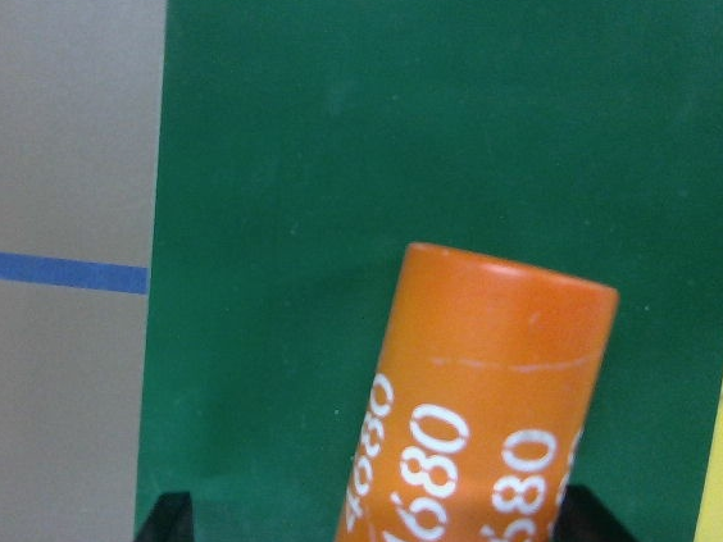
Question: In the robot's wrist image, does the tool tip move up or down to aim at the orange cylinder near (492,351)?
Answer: up

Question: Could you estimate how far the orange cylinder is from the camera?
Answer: 11.6 centimeters

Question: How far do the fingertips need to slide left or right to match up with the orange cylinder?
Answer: right by 2.1 centimeters

